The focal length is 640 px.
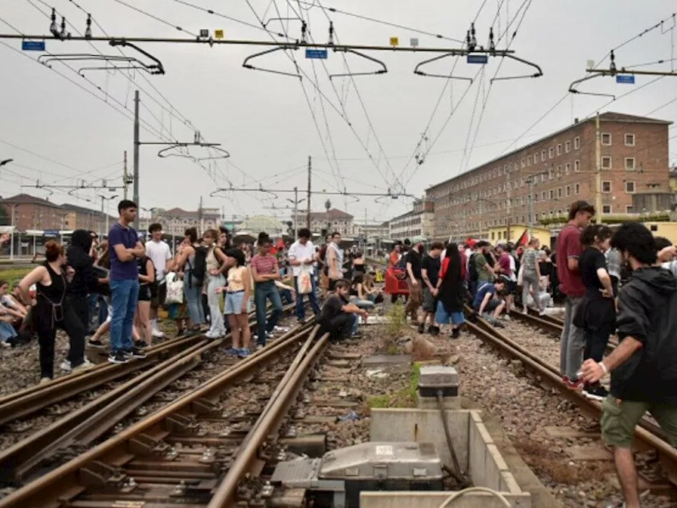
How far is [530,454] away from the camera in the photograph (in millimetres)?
4781

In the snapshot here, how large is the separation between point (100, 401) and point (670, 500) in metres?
4.95

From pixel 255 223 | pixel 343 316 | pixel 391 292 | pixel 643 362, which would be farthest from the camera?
pixel 255 223

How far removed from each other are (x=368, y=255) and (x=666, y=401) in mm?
60963

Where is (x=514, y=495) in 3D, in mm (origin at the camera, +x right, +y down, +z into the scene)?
(915, 1251, 3277)

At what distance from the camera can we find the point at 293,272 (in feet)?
44.8

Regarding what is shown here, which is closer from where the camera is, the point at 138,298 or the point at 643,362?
the point at 643,362

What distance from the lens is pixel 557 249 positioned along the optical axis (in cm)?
695

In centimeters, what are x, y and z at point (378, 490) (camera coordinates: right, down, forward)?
(24, 141, 383)

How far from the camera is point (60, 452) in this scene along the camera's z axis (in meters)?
4.81

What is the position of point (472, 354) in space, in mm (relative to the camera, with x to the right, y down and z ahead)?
(2056, 1545, 9726)

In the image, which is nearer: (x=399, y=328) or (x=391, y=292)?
(x=399, y=328)

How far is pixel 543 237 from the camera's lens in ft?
156

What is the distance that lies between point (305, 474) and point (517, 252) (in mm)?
16401

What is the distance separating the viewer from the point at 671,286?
3.57 meters

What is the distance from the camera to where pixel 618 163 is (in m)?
69.2

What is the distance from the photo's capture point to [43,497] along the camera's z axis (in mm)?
3886

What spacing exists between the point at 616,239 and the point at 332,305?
7.60 metres

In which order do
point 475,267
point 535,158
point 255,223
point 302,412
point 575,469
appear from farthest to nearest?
point 535,158 > point 255,223 > point 475,267 > point 302,412 > point 575,469

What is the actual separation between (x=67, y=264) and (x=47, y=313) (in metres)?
0.84

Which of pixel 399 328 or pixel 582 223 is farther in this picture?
pixel 399 328

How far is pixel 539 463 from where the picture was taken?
181 inches

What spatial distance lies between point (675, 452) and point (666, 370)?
113 centimetres
